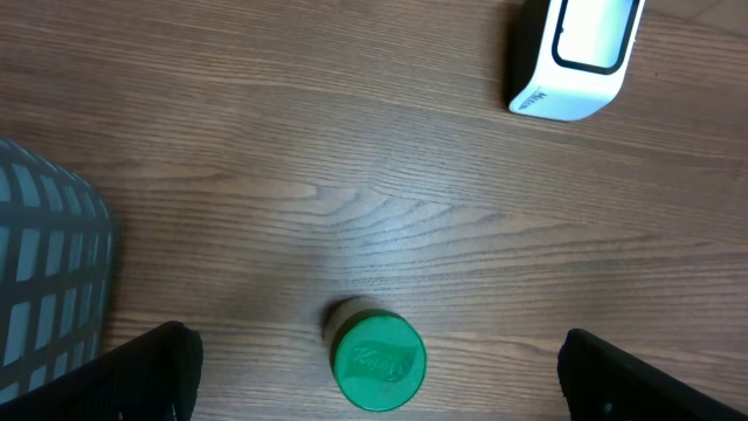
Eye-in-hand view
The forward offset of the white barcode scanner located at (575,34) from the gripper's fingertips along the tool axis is 28.9 cm.
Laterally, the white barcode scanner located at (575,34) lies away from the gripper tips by 17.3 cm to the right.
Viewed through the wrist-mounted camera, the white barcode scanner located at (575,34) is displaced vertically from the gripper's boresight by 6.7 cm up.
